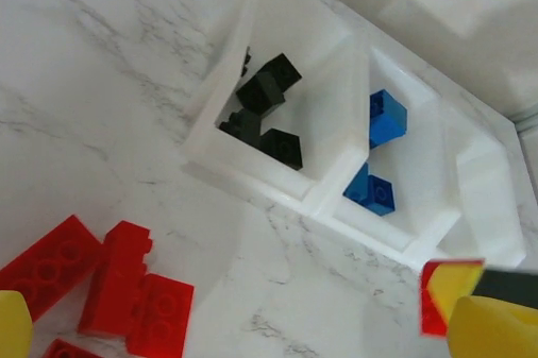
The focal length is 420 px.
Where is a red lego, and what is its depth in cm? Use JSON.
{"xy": [48, 270], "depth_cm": 22.6}
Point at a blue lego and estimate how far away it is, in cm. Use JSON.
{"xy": [388, 113], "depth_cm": 38.8}
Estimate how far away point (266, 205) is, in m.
0.35
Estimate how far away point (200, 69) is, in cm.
37.1
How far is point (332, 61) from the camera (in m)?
0.39
